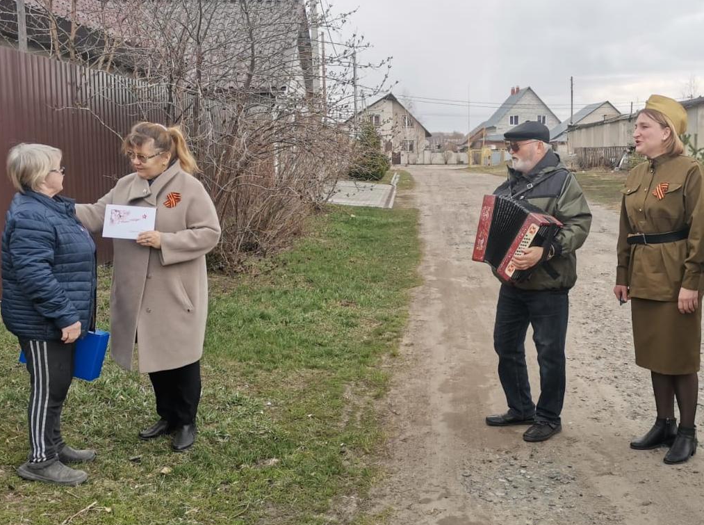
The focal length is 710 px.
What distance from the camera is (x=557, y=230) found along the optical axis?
427cm

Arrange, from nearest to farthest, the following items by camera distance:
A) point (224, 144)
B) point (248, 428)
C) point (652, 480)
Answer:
point (652, 480) → point (248, 428) → point (224, 144)

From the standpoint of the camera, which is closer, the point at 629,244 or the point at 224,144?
the point at 629,244

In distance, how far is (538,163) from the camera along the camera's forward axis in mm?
4472

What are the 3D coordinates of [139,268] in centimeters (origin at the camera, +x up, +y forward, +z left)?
(-4, 404, 122)

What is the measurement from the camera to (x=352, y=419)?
198 inches

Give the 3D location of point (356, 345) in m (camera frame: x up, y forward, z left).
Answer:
(-0.81, 6.82, -0.04)

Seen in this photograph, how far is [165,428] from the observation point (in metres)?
4.49

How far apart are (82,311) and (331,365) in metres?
2.83

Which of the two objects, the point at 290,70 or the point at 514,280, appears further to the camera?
the point at 290,70

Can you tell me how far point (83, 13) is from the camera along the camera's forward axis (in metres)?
11.2

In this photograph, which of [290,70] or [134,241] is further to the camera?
[290,70]

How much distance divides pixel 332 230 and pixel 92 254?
1064 cm

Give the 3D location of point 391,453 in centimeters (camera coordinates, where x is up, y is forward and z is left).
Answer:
(-121, 448, -25)

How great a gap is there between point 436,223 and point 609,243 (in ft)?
14.8

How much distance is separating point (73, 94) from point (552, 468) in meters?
7.25

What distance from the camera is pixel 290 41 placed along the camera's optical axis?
9.00 meters

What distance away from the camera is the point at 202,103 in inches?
349

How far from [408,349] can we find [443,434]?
83.1 inches

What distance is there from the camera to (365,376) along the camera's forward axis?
5950 millimetres

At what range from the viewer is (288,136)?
9.21 metres

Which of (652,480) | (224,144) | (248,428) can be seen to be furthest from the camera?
(224,144)

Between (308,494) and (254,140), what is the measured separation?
6.01 meters
